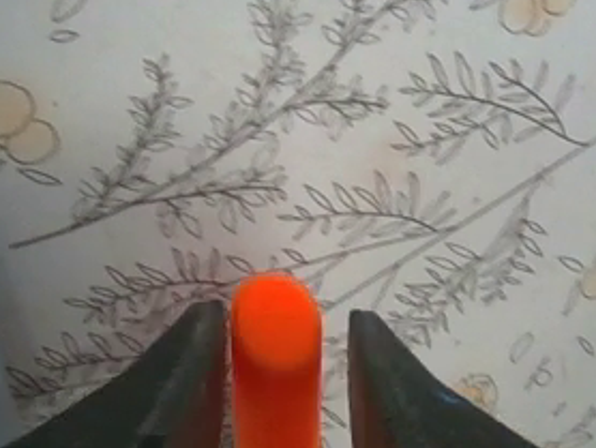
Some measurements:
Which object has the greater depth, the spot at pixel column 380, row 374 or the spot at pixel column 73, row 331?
The spot at pixel column 73, row 331
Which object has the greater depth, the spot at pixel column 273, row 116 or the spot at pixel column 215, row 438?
The spot at pixel column 273, row 116
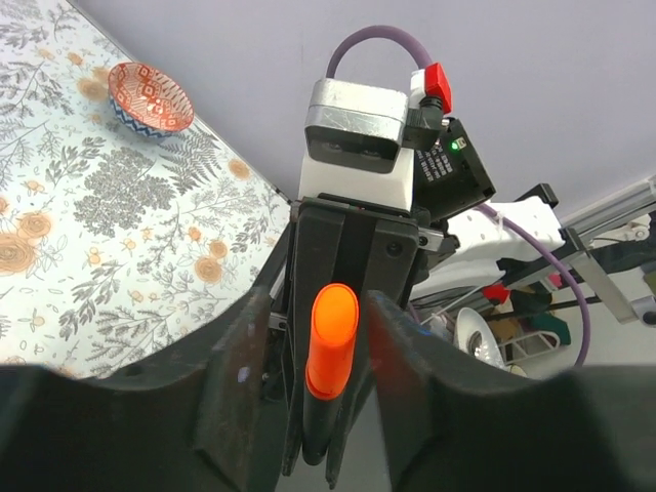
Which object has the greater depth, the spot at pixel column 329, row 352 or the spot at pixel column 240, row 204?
The spot at pixel column 240, row 204
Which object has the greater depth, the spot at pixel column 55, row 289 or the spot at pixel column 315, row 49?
The spot at pixel column 315, row 49
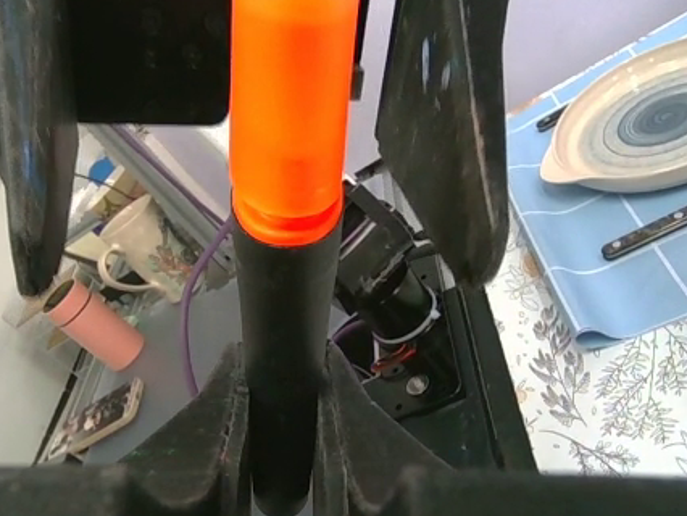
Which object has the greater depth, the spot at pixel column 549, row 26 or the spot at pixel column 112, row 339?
The spot at pixel column 112, row 339
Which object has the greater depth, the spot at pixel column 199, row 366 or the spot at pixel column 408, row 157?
The spot at pixel column 199, row 366
